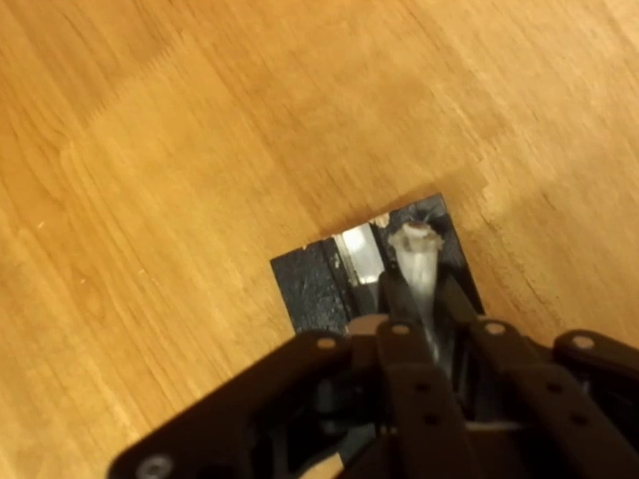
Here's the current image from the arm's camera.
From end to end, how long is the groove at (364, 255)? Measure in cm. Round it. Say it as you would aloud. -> two centimetres
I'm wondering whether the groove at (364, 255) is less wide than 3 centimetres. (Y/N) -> Y
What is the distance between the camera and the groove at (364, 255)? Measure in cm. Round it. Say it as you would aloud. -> nineteen centimetres
